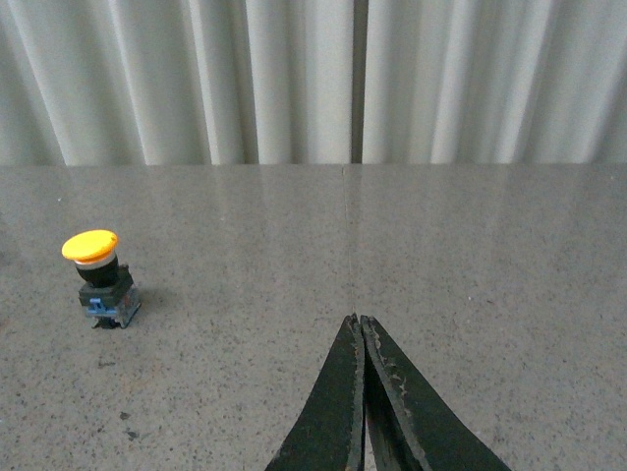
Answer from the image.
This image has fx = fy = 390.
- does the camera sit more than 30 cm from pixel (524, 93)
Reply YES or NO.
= YES
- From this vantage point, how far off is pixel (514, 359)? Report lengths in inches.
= 11.6
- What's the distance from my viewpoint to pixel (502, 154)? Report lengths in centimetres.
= 66.9
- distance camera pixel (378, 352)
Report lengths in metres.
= 0.081
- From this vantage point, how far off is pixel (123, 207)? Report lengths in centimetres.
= 52.4
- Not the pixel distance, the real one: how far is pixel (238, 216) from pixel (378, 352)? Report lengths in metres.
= 0.435
